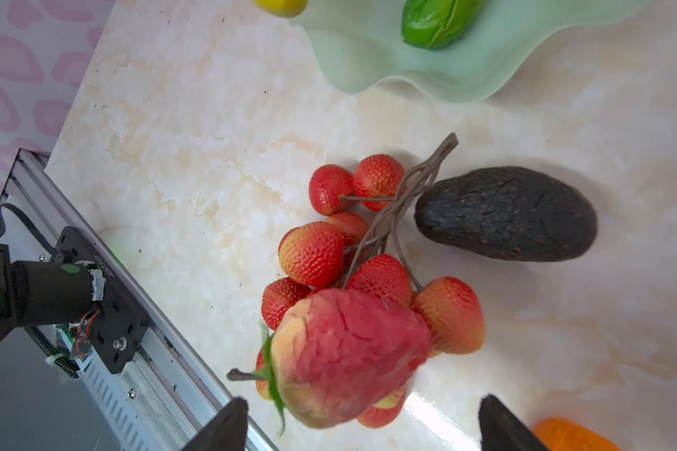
In an image editor, if I drag the dark avocado horizontally until it overlaps the gripper, which direction, right or left, do I drag?
A. left B. right
A

After a vertical cut through the gripper's center, which piece, right or left, should I keep to get rid of the dark avocado?
A. right B. left
B

